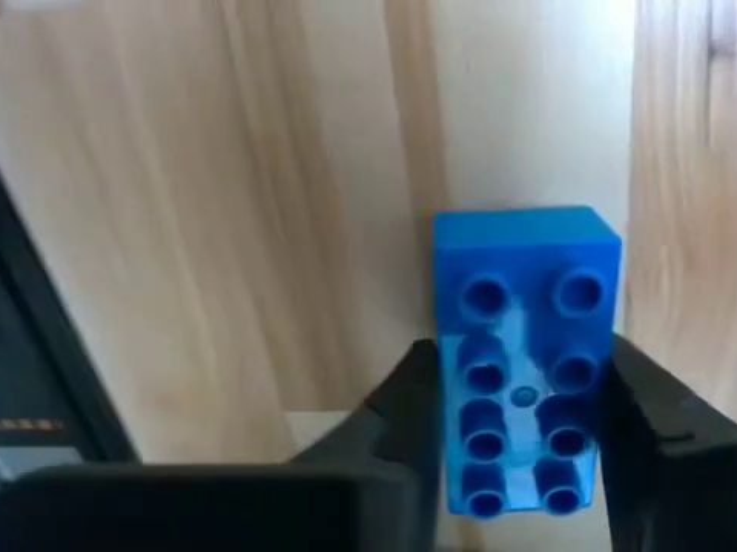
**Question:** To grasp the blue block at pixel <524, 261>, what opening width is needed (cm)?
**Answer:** Around 2.8 cm across.

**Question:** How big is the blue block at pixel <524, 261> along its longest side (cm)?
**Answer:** Maybe 5.7 cm.

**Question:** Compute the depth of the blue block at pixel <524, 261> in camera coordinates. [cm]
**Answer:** Roughly 7.9 cm.

